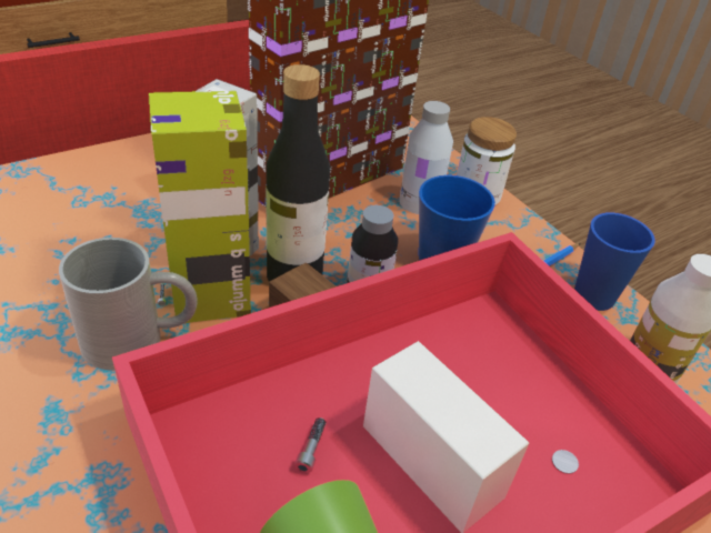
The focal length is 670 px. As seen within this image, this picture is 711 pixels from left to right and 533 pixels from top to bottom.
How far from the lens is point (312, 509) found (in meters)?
0.44

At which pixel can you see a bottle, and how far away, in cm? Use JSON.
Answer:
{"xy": [426, 152], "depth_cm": 76.8}

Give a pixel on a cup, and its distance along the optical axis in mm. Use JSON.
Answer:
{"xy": [610, 261], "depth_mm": 670}

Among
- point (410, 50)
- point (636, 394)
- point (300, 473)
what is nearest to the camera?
point (300, 473)

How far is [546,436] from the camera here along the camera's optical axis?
0.59 m

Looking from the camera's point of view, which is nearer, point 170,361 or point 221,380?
point 170,361

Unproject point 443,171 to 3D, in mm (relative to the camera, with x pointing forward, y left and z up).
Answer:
(793, -105, 112)

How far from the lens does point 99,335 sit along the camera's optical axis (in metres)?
0.58

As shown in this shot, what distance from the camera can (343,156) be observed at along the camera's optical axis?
31.75 inches

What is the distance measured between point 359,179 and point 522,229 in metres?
0.21

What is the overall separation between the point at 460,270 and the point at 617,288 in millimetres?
172

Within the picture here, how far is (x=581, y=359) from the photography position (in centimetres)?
63.3

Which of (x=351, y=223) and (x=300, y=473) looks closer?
(x=300, y=473)

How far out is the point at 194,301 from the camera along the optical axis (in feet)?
2.00

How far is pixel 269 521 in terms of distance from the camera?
1.455 feet

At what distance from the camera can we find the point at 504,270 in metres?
0.70

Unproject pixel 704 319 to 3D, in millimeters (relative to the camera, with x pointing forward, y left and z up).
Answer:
(579, -306, -46)

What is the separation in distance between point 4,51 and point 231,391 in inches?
51.29

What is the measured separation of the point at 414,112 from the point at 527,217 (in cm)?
185.4
